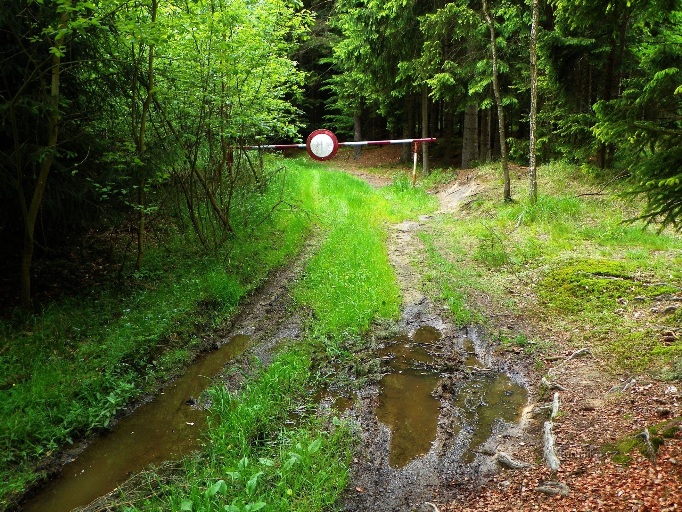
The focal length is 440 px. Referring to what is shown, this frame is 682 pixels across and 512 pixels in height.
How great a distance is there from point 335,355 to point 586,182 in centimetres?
904

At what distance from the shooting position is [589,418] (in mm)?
3951

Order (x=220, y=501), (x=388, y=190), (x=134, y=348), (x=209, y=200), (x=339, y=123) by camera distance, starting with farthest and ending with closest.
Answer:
(x=339, y=123) > (x=388, y=190) > (x=209, y=200) > (x=134, y=348) > (x=220, y=501)

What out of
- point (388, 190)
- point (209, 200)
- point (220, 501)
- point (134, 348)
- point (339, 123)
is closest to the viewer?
point (220, 501)

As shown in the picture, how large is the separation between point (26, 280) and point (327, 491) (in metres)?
4.93

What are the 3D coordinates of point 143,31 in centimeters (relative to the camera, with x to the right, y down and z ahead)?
(-233, -265, 516)

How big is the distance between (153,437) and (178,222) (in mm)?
6069

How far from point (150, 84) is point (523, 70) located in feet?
38.9

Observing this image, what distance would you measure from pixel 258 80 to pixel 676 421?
8.67 m

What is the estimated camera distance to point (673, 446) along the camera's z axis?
10.0 feet

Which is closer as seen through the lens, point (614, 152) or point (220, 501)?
point (220, 501)

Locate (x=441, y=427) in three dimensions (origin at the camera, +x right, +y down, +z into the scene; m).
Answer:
(1.00, 1.70, 4.32)

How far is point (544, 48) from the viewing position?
1141 centimetres

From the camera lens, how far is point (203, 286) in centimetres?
754

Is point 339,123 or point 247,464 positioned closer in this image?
point 247,464

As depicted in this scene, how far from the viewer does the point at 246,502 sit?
333 cm

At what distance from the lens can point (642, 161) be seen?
372 cm

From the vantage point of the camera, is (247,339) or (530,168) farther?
(530,168)

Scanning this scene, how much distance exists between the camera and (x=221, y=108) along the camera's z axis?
808 cm

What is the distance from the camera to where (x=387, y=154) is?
2903cm

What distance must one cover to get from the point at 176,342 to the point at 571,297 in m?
5.79

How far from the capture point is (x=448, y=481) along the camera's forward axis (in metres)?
3.63

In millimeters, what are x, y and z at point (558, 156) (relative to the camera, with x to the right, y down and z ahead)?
(6971, -3193, 14023)
